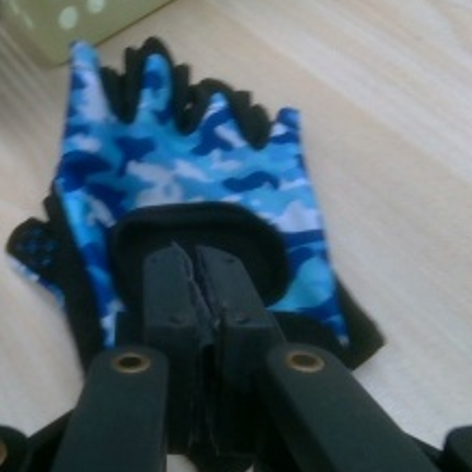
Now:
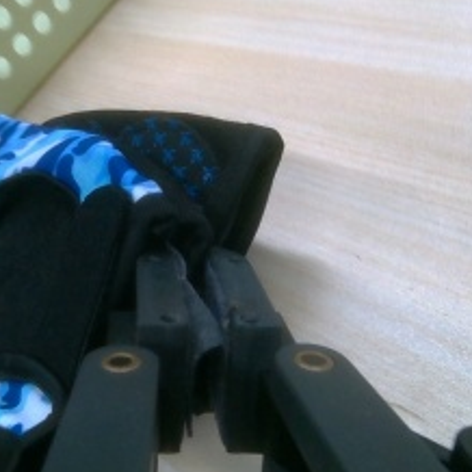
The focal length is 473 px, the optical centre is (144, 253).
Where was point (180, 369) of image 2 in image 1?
on the gripper
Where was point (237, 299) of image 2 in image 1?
on the gripper
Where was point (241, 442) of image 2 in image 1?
on the gripper
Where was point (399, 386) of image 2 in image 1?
hidden
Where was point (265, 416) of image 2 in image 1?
on the gripper
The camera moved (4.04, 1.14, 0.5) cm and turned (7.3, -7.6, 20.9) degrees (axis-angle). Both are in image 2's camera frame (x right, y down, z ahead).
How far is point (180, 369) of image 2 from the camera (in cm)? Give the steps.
Match in image 1: it moves with the camera, so can't triangulate
Depth ≈ 7.4 cm
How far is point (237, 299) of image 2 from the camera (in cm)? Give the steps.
Match in image 1: it moves with the camera, so can't triangulate
Depth ≈ 7.9 cm
